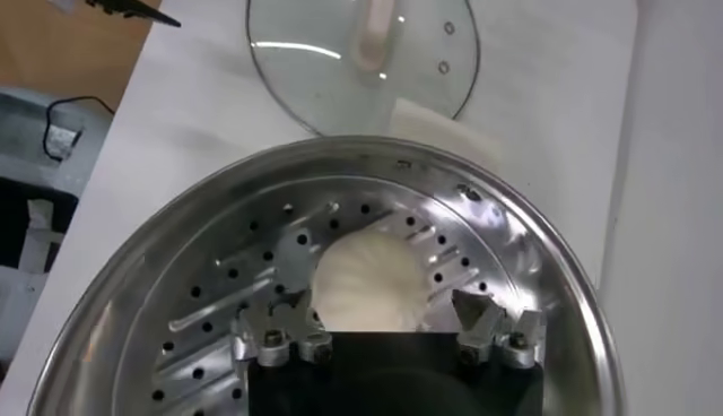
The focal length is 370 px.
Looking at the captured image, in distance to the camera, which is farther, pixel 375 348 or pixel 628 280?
pixel 628 280

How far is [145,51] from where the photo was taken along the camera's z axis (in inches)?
15.07

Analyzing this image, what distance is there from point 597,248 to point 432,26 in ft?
1.155

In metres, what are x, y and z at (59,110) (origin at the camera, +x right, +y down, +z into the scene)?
(-0.678, -0.220, 0.811)

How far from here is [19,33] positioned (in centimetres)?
100.3

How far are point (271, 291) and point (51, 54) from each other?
1.200m

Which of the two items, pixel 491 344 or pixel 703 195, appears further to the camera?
pixel 703 195

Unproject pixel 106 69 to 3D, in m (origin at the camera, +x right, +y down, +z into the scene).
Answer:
(-0.734, -0.396, 1.038)

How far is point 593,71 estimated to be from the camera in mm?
508

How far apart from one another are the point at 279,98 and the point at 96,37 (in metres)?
0.994

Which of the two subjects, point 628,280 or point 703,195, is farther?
point 628,280

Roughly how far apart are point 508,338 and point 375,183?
0.134m

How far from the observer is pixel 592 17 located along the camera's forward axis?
518 millimetres

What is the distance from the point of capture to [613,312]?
444 mm

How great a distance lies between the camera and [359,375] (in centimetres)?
13.5

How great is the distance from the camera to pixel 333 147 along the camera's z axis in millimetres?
228

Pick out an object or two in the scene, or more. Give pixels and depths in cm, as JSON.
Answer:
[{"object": "perforated tray", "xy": [216, 306], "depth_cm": 25.4}]

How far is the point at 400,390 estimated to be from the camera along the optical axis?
126 millimetres
